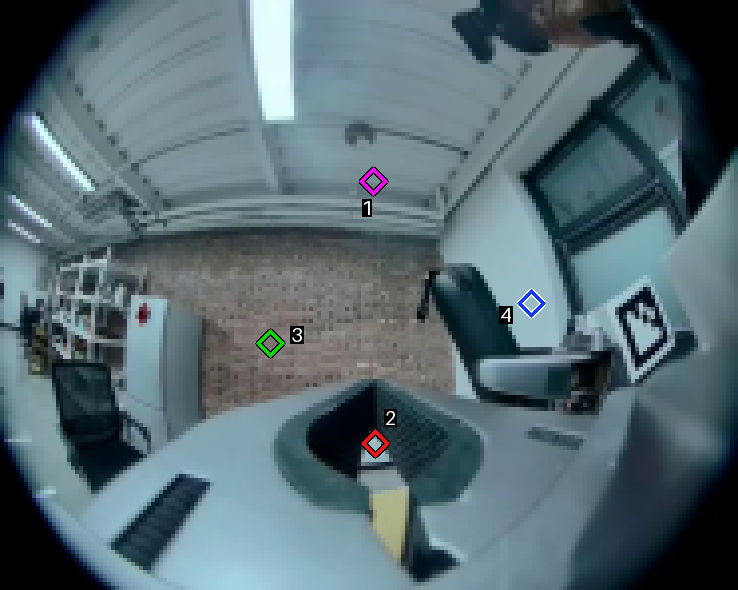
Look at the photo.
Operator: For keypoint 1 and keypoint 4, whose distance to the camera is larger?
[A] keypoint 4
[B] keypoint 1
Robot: [B]
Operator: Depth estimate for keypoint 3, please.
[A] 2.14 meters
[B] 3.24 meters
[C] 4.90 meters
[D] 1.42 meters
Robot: [D]
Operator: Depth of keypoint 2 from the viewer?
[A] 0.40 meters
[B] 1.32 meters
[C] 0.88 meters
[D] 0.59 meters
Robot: [B]
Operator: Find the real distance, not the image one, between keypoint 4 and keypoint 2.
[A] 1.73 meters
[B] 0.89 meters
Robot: [A]
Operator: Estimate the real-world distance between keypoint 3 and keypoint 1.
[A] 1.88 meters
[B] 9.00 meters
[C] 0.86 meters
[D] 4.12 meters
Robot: [A]
